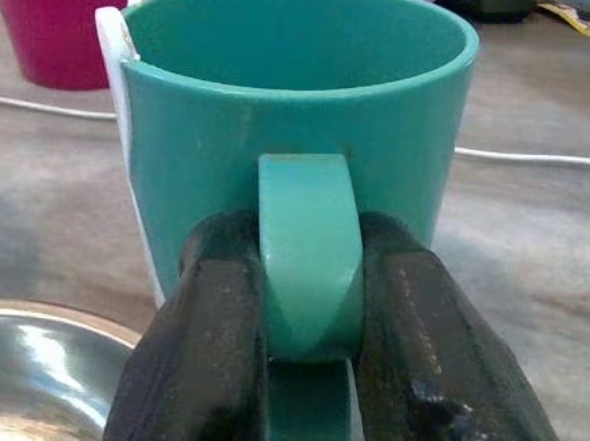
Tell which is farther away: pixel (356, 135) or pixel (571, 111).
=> Pixel (571, 111).
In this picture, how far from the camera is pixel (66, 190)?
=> 9.2 in.
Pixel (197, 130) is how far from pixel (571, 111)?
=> 11.1 in.
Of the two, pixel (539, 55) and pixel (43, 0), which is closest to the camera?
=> Pixel (43, 0).
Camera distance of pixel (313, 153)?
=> 3.7 in.
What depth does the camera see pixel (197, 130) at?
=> 3.7 in.
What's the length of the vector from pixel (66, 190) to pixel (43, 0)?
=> 4.7 in.
